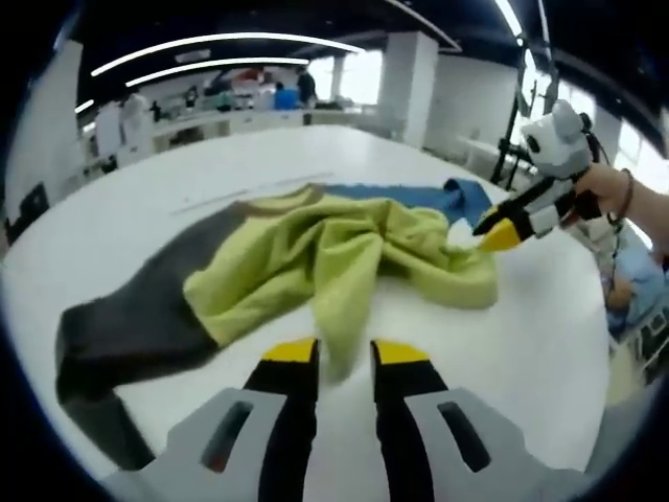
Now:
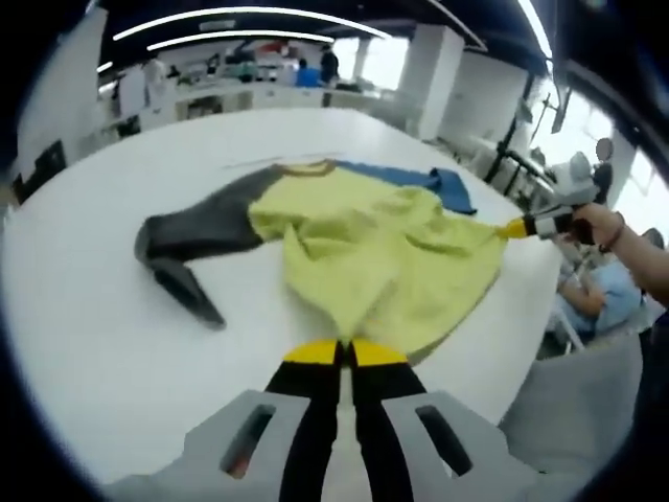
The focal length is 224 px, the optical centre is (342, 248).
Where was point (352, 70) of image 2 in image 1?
[330, 89]
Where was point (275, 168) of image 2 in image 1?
[236, 208]
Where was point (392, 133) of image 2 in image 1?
[385, 145]
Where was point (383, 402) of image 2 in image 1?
on the gripper
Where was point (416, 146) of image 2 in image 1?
[416, 156]
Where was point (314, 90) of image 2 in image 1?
[292, 112]
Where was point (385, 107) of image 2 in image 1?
[367, 121]
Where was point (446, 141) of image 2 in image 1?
[431, 149]
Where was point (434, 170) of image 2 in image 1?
[450, 183]
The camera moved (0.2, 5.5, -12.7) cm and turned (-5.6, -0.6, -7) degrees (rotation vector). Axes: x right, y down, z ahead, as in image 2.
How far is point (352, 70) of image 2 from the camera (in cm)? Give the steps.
Match in image 1: (330, 89)
Lens distortion: too large to triangulate
Depth ≈ 412.0 cm
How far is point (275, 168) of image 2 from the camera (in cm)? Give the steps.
Match in image 1: (236, 208)
Lens distortion: too large to triangulate
Depth ≈ 38.8 cm
